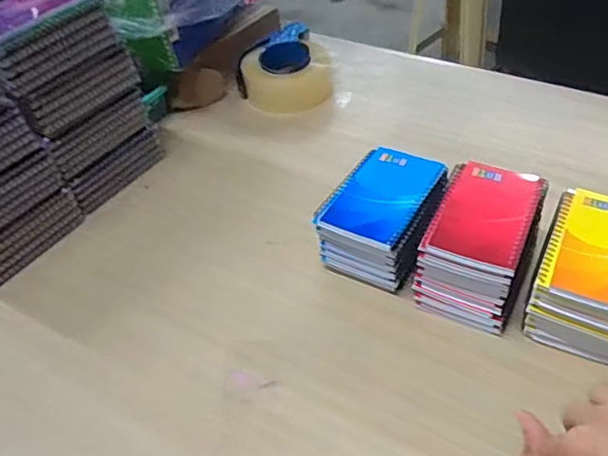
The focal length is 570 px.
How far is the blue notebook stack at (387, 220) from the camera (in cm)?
59.0
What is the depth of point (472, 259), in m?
0.51
